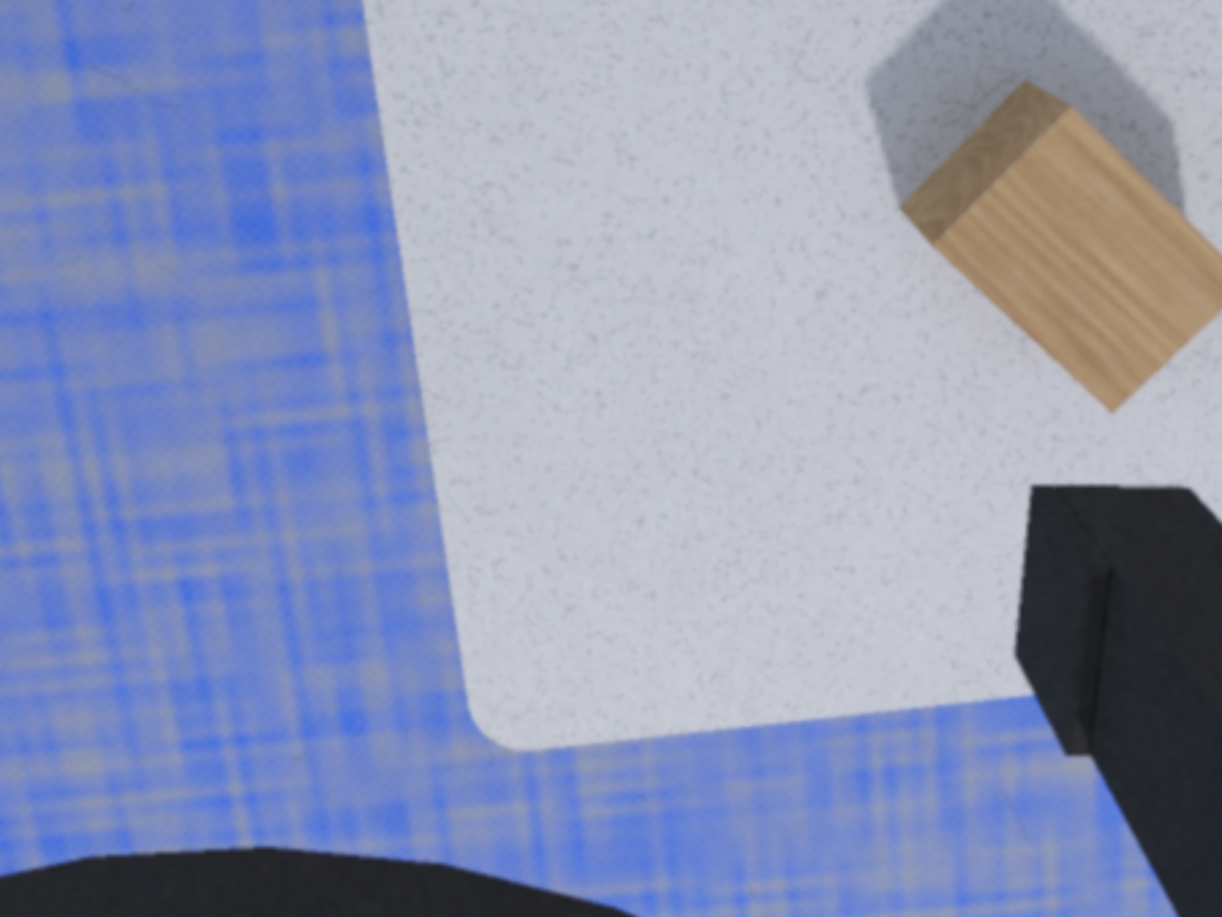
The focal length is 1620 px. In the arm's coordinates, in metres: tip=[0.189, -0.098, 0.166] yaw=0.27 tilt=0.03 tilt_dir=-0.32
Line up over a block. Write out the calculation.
Block: at (1073, 243)
Spot straight below the gripper: (505, 239)
Offset right in the image ≈ 0.087 m
Offset up in the image ≈ 0.008 m
Image right, in the arm's axes = (cos(yaw), sin(yaw)) = (cos(0.27), sin(0.27)) = (0.964, 0.267)
Image up, in the arm's axes = (-sin(yaw), cos(yaw)) = (-0.267, 0.964)
Move = offset right × image right + offset up × image up = 0.087 × (0.964, 0.267) + 0.008 × (-0.267, 0.964) = (0.082, 0.031) m
Goal = tip + move = (0.189, -0.098) + (0.082, 0.031) = (0.271, -0.067) m
Length of the move = √(0.082² + 0.031²) = 0.088 m
Lined up already (within 0.02 m)? 0.088 ≥ 0.02, so no
